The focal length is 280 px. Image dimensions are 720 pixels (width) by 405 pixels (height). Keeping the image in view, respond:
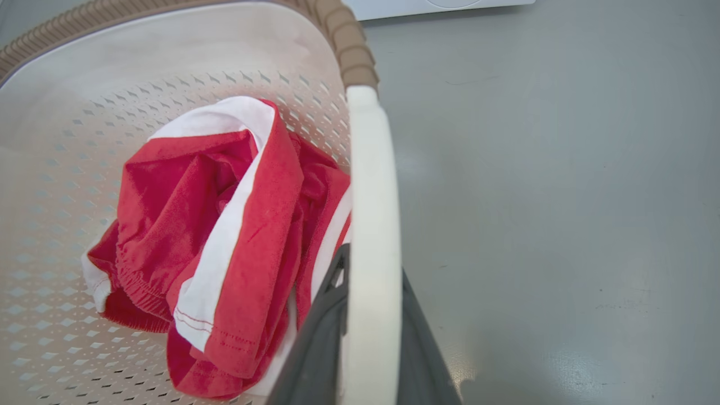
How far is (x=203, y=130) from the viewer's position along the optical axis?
17.8cm

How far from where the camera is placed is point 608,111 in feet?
1.035
